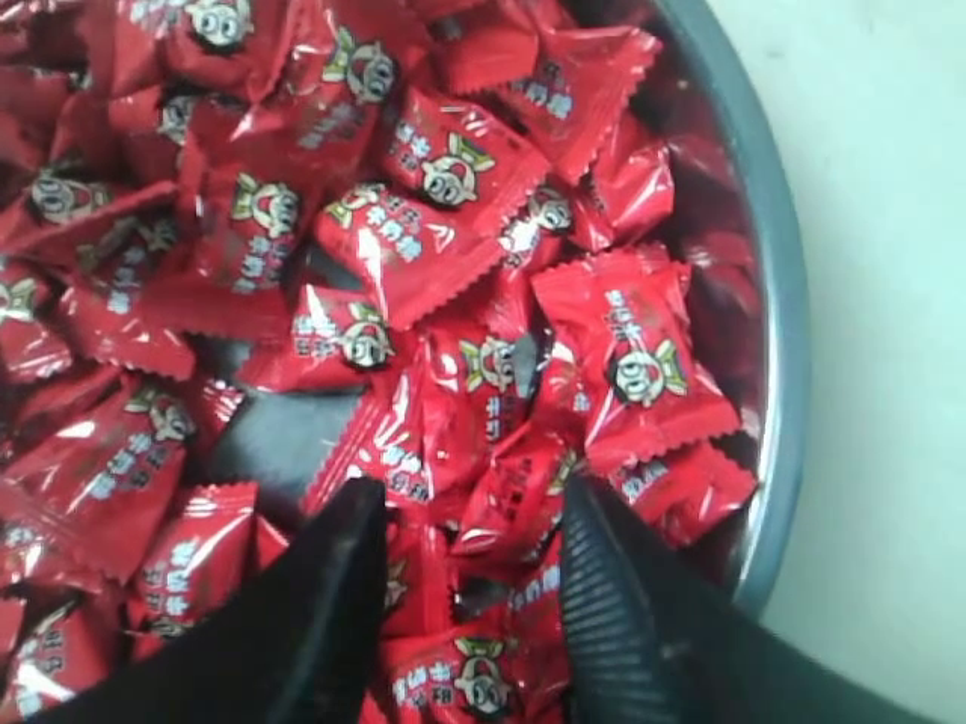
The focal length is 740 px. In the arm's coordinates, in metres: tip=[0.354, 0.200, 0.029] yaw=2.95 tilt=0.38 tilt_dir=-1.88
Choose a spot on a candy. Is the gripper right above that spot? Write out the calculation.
Candy: at (513, 506)
Spot straight below the gripper: (469, 495)
Error right in the picture ~ 0.008 m
Error up in the picture ~ -0.001 m
Picture right, in the arm's axes = (cos(yaw), sin(yaw)) = (cos(2.95), sin(2.95)) = (-0.982, 0.190)
Picture up, in the arm's axes = (-sin(yaw), cos(yaw)) = (-0.190, -0.982)
Move = error right * picture right + error up * picture up = 0.008 * (-0.982, 0.190) + (-0.001) * (-0.190, -0.982) = (-0.008, 0.003) m
Target = tip + move = (0.354, 0.200) + (-0.008, 0.003) = (0.346, 0.203) m
Distance to move = sqrt((-0.008)**2 + 0.003**2) = 0.009 m
Lined up (within 0.02 m)? 0.009 < 0.02, so yes
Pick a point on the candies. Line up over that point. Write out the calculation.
Candies: at (439, 181)
Spot straight below the gripper: (469, 495)
Error right in the picture ~ -0.007 m
Error up in the picture ~ 0.063 m
Picture right, in the arm's axes = (cos(yaw), sin(yaw)) = (cos(2.95), sin(2.95)) = (-0.982, 0.190)
Picture up, in the arm's axes = (-sin(yaw), cos(yaw)) = (-0.190, -0.982)
Move = error right * picture right + error up * picture up = -0.007 * (-0.982, 0.190) + 0.063 * (-0.190, -0.982) = (-0.005, -0.063) m
Target = tip + move = (0.354, 0.200) + (-0.005, -0.063) = (0.349, 0.137) m
Distance to move = sqrt((-0.005)**2 + (-0.063)**2) = 0.063 m
Lined up to begin with (within 0.02 m)? 0.063 >= 0.02, so no
